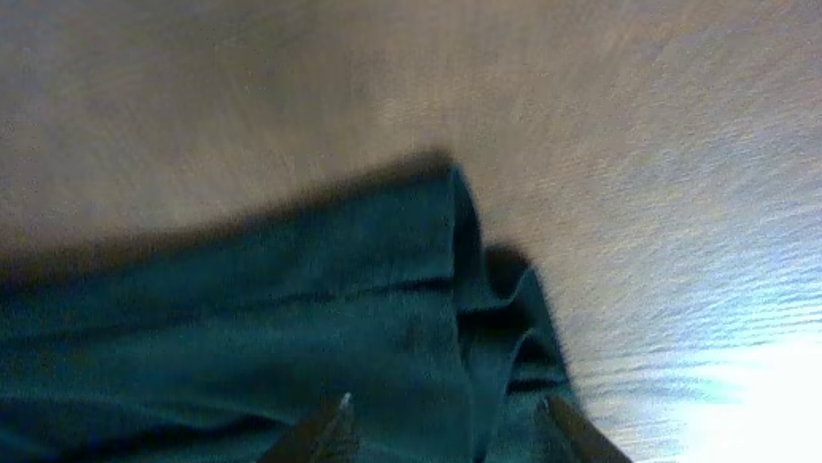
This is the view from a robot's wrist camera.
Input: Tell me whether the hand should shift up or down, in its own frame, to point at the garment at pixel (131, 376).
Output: Shift down.
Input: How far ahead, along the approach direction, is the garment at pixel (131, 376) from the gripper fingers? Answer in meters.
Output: It's 0.114 meters.
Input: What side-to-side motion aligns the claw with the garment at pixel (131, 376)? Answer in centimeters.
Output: Probably 14.4 centimeters left.
